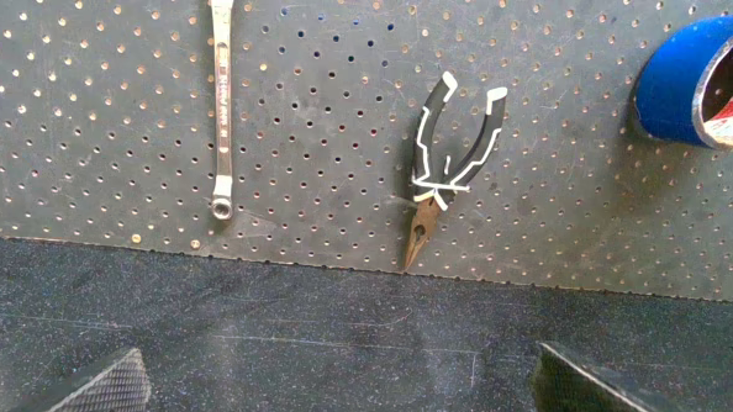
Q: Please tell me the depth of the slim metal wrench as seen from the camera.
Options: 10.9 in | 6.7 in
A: 10.9 in
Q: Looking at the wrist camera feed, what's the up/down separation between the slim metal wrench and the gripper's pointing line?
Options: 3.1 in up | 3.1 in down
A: 3.1 in up
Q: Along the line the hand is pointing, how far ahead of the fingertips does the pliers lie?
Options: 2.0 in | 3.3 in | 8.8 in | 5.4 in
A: 8.8 in
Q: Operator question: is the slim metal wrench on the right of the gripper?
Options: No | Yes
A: No
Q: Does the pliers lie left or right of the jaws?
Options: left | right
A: right
